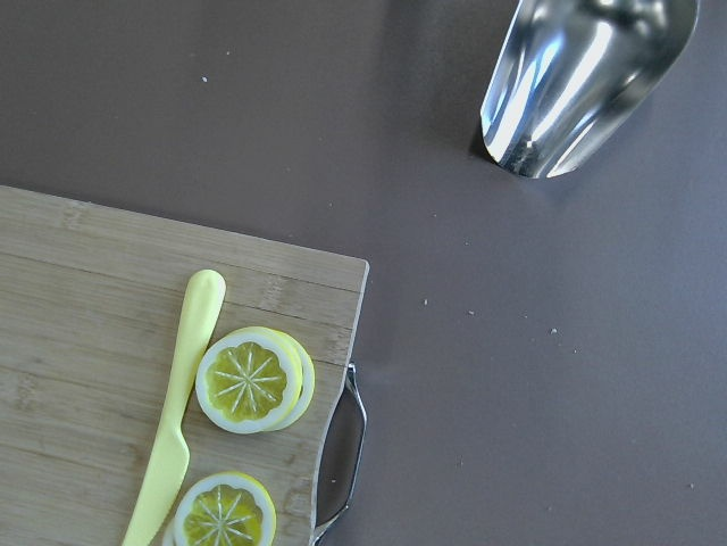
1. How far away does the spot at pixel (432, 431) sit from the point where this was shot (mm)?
324mm.
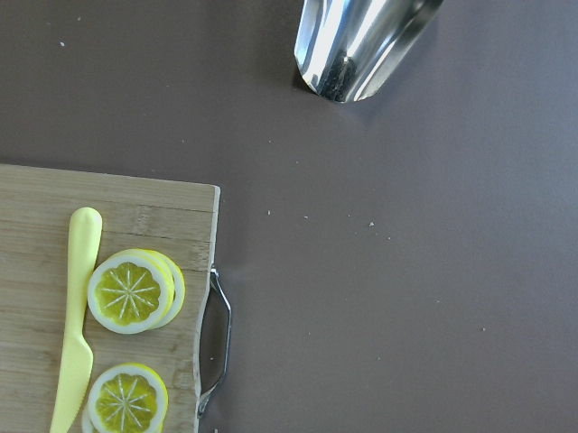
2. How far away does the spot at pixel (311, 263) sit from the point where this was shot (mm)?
329mm.
